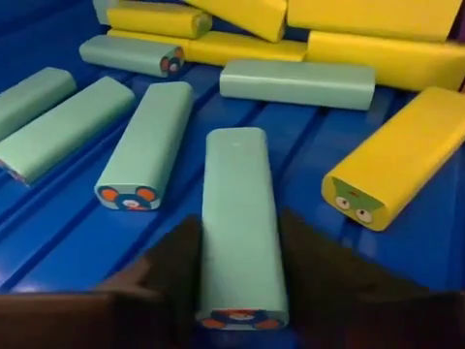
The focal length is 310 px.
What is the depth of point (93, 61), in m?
0.199
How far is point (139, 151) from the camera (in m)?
0.120
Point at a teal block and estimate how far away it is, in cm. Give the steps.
Position in the image: (301, 82)
Edge pixels: (221, 74), (374, 89)
Size in pixels = √((374 − 221)² + (89 − 74)²) = 154 px
Actual size ≈ 7.1 cm
Depth = focal length × actual size ÷ size in pixels = 310 × 7.1 ÷ 154 = 14.3 cm
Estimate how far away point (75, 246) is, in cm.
11.1
